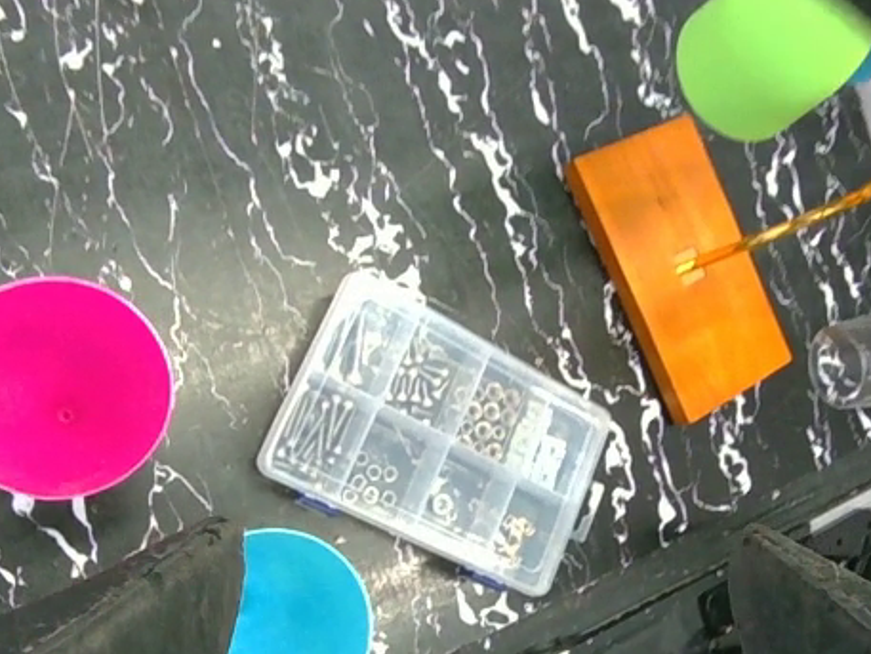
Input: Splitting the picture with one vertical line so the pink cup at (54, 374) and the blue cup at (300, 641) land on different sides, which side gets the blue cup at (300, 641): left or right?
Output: Right.
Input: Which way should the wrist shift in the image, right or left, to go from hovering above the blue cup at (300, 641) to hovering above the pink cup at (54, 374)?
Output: Left.
